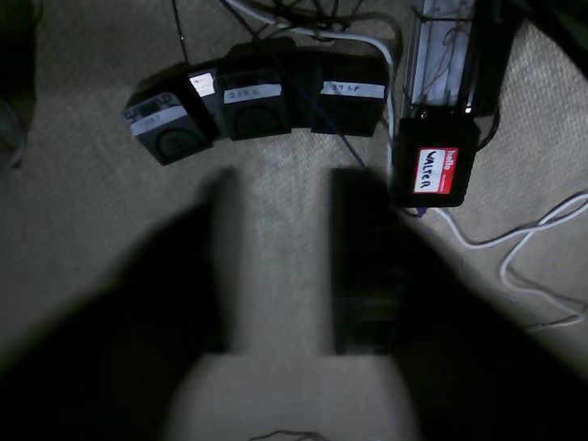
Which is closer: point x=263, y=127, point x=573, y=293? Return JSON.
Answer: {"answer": "point x=263, y=127"}
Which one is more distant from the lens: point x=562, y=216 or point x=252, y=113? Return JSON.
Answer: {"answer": "point x=562, y=216"}
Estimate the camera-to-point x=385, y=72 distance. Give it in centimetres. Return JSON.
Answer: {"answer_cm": 60.1}
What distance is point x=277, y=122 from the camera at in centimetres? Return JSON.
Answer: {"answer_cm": 63.9}
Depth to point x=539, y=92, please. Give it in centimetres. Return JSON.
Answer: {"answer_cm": 68.1}
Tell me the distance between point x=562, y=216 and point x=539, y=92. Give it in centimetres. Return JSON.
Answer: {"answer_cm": 27.2}
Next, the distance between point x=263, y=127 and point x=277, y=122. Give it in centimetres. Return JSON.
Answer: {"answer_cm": 2.3}
